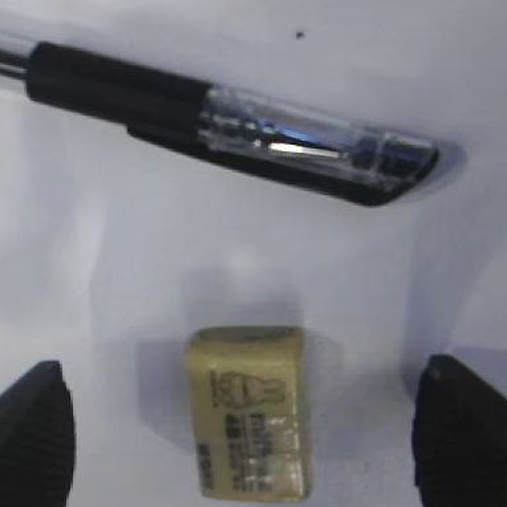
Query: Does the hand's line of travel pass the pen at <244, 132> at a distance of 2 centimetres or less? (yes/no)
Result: No.
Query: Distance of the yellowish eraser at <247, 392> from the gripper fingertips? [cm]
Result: 0.4
